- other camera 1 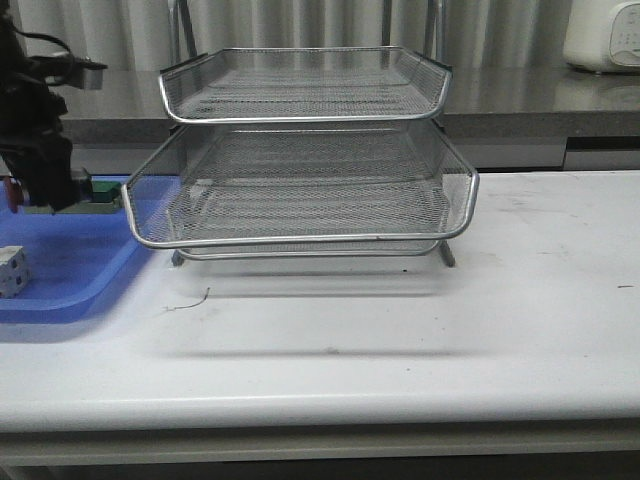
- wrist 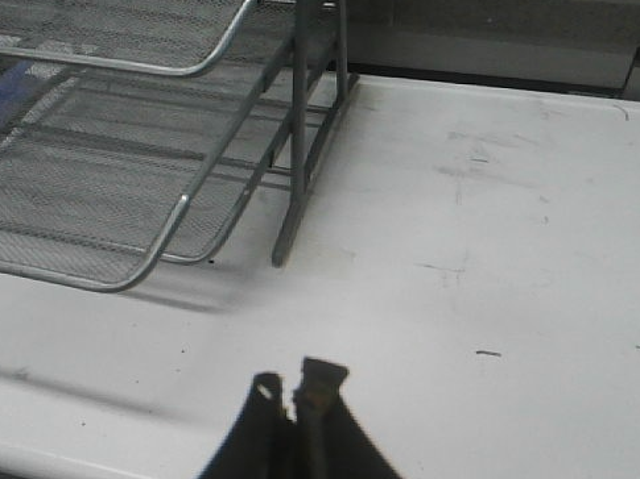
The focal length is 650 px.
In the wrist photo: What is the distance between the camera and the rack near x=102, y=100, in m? 0.609 metres
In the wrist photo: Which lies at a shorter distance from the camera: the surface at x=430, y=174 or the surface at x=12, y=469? The surface at x=12, y=469
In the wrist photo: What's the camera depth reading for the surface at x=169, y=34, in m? 0.392 metres
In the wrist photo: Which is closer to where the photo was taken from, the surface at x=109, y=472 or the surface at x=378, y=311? The surface at x=109, y=472
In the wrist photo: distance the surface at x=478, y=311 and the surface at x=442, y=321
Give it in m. 0.027 metres
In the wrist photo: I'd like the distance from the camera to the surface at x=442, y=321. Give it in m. 0.432 metres
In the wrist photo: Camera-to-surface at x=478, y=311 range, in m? 0.440 metres
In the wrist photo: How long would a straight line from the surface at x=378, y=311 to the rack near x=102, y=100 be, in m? 0.349 metres
